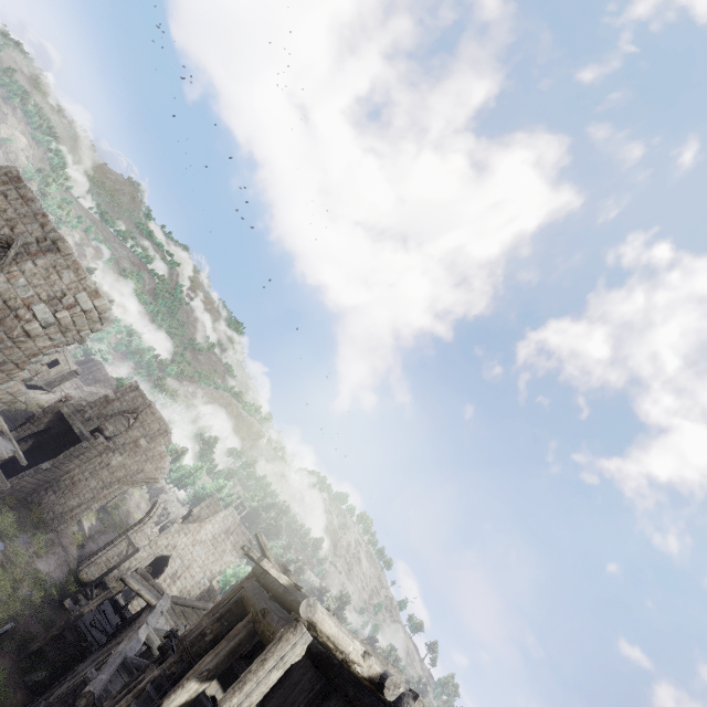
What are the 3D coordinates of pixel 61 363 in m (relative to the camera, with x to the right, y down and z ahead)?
(-28.03, 1.01, 33.91)

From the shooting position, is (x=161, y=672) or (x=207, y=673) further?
(x=161, y=672)

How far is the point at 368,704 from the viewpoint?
6.21 meters

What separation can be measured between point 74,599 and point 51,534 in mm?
6627

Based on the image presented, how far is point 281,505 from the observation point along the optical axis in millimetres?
75188

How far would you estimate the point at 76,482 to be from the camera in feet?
95.1

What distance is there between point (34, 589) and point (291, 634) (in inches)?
1005

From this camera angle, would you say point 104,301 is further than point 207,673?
Yes

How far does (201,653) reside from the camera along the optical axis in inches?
334

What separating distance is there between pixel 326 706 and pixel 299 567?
3055 inches

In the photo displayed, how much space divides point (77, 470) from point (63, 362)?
36.8 feet

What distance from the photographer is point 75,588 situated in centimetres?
2564

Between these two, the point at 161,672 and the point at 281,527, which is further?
the point at 281,527

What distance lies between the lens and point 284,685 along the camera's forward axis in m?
8.62

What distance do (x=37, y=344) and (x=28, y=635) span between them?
57.3 feet

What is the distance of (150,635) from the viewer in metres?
15.2

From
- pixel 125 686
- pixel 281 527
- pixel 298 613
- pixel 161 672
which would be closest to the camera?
pixel 298 613

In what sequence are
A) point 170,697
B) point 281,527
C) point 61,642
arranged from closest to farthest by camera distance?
1. point 170,697
2. point 61,642
3. point 281,527

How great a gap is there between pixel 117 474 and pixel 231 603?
2785cm

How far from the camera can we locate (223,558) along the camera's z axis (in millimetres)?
31391

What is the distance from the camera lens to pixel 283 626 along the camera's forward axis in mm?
5859

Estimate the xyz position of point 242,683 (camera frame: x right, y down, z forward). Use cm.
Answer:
(-165, 490, 525)

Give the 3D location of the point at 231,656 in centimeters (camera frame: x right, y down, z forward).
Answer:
(-242, 601, 701)
